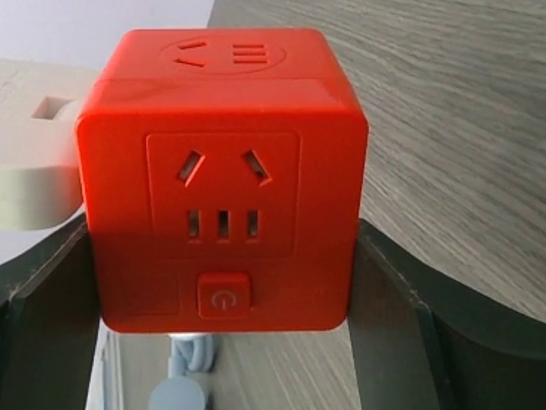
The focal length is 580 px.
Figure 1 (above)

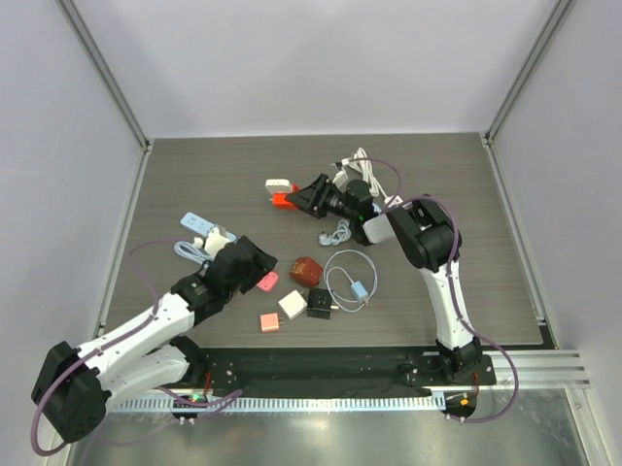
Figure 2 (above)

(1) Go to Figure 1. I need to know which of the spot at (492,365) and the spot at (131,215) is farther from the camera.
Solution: the spot at (131,215)
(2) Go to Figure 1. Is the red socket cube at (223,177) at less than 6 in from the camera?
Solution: yes
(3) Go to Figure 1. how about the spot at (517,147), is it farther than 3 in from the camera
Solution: yes
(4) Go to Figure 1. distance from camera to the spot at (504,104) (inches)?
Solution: 7.1 in
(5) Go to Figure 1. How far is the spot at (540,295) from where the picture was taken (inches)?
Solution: 6.2 in
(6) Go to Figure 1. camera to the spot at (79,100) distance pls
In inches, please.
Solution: 5.9 in
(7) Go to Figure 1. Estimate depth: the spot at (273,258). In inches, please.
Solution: 5.0 in
